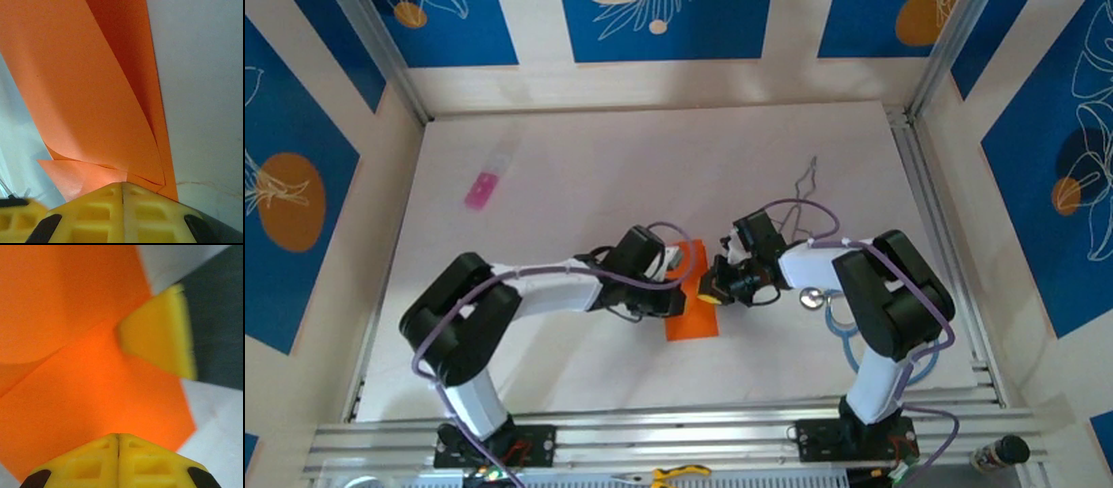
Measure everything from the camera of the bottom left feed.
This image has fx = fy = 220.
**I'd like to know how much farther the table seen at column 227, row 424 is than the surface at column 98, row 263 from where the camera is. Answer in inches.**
3.3 inches

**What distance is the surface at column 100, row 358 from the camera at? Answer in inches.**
4.1 inches

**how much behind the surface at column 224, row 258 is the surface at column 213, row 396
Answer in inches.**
3.9 inches

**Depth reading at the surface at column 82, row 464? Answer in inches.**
2.8 inches

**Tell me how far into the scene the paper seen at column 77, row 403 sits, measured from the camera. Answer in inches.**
4.0 inches

